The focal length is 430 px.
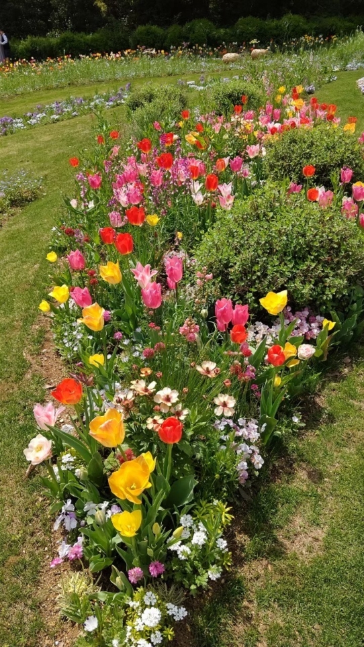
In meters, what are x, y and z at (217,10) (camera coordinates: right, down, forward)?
(2.17, -19.26, 26.69)

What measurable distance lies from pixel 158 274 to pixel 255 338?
1.20 meters

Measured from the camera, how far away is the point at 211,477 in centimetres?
232

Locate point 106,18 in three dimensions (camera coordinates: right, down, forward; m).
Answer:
(-4.82, -19.47, 27.69)

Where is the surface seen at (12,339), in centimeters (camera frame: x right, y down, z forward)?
(-145, 14, 372)

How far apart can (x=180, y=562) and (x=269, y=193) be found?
9.30ft

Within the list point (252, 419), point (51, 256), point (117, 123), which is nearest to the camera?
point (252, 419)

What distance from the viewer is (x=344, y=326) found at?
3135 millimetres

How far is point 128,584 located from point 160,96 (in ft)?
26.9

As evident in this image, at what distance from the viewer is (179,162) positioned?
4465 millimetres

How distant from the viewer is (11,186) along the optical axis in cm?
675

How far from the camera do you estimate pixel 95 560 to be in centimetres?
199

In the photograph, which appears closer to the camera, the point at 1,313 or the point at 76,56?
the point at 1,313

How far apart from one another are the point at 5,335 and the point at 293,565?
2869mm

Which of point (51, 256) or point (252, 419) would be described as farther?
point (51, 256)

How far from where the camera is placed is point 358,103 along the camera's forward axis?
882 cm

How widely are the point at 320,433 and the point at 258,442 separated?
514 mm

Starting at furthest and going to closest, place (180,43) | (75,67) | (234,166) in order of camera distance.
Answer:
(180,43) > (75,67) > (234,166)

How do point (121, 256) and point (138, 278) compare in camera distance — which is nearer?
point (138, 278)

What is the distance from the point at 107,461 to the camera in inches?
91.4

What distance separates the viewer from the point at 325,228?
3.28 m

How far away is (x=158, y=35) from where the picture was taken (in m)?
19.4

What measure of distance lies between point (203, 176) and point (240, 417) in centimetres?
256
